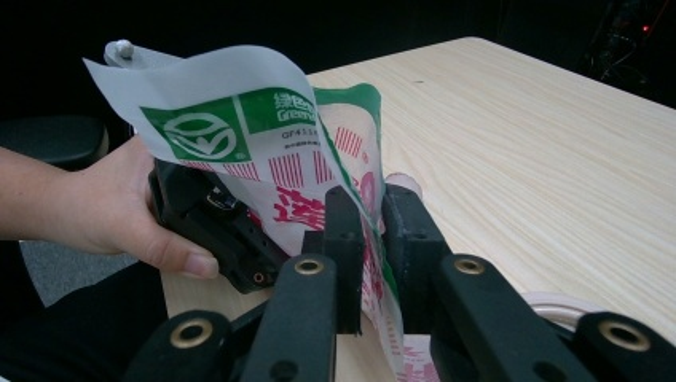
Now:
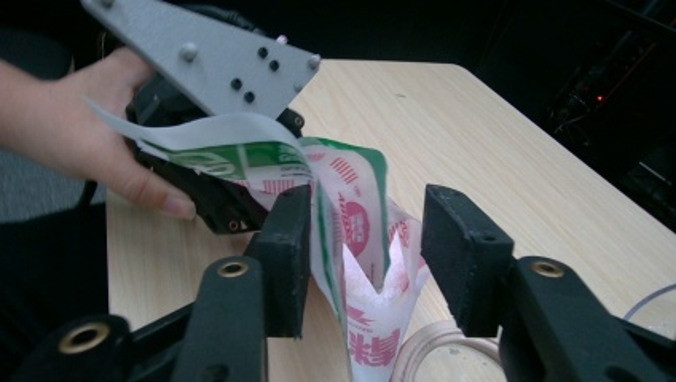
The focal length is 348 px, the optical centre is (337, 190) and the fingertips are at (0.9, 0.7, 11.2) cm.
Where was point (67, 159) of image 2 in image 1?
[94, 230]
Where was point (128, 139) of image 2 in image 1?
[149, 202]
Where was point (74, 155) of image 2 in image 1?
[101, 224]
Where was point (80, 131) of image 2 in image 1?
[107, 203]
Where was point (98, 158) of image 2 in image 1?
[123, 225]
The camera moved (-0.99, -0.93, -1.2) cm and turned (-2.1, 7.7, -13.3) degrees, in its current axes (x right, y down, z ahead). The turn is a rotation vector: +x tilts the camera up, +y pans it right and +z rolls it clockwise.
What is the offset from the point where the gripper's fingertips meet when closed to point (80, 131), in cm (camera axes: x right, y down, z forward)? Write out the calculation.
Match in image 1: (107, 203)
Lens distortion: small
Without the rotation = (107, 203) rotated by (2.1, -7.7, 13.3) degrees = (38, 126)
Shift in x = 38 - 80 = -42 px
Pixels from centre = 38 - 337 = -299 px
Depth = (focal length · move right - pixels from centre · move ahead) / shift = (348 · (-0.99) - (-299) · (-1.2)) / (-42) = (-344.52 - 358.8) / (-42) = -703.32 / (-42) = 16.7 cm
Right of the camera ≈ -12.5 cm
Down from the camera ≈ -2.9 cm
From the fingertips = (right, down, depth) - fingertips = (-12.5, -2.9, 16.7) - (0.9, 0.7, 11.2) = (-13.4, -3.6, 5.5) cm
Between the fingers? no
